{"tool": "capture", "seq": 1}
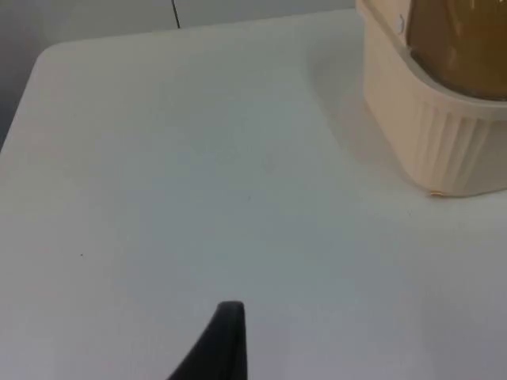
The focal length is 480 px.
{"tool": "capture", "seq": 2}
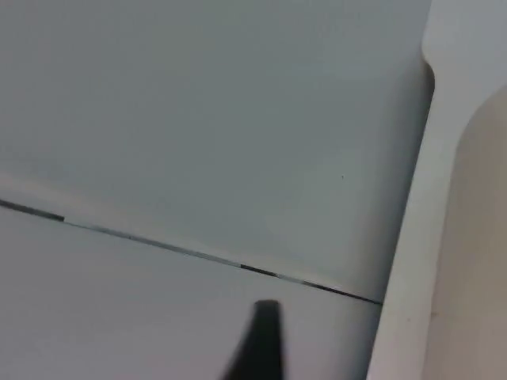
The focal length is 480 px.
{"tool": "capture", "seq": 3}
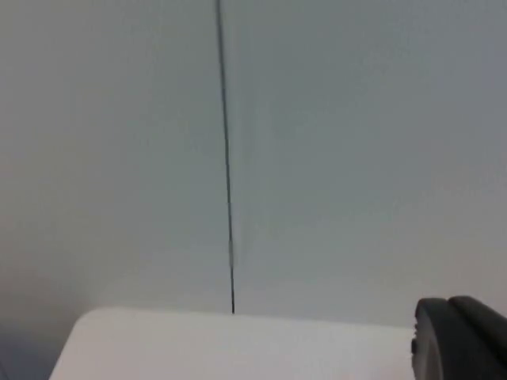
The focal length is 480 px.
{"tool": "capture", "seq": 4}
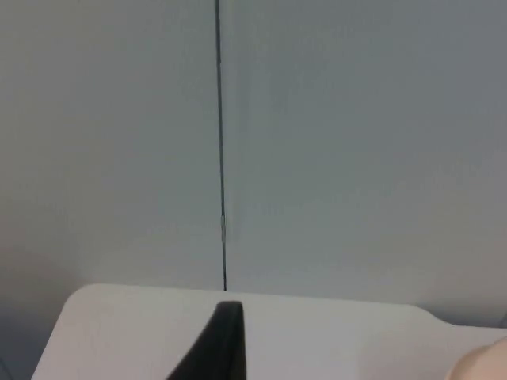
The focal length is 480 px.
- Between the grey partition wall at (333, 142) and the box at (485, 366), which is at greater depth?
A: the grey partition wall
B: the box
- A
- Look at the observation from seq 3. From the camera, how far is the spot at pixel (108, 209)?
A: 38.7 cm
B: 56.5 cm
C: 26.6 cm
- B
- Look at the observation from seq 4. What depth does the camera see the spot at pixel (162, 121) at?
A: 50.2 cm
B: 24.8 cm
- A
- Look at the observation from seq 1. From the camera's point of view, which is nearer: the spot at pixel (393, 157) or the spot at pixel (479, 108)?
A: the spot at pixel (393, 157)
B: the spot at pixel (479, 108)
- B
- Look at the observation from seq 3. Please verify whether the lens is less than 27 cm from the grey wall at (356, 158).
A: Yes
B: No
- B
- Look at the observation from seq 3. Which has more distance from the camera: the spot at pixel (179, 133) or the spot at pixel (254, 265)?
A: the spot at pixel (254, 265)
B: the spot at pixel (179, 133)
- A
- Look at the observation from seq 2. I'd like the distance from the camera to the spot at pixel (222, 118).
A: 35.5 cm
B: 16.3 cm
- A
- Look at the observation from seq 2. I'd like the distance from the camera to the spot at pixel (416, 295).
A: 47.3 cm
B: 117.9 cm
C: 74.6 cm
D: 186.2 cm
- A
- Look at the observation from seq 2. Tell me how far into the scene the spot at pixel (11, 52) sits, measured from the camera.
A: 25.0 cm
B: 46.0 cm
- A
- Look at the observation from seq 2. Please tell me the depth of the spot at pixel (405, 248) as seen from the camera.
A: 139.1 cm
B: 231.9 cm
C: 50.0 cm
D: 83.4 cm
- C
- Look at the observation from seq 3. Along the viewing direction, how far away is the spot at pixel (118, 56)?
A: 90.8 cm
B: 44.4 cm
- B
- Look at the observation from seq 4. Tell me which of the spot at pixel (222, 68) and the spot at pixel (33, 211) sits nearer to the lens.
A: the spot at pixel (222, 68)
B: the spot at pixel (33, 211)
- A
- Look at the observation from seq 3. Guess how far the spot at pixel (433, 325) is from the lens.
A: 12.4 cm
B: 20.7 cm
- A
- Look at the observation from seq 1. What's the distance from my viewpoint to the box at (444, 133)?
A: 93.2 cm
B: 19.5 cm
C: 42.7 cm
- C
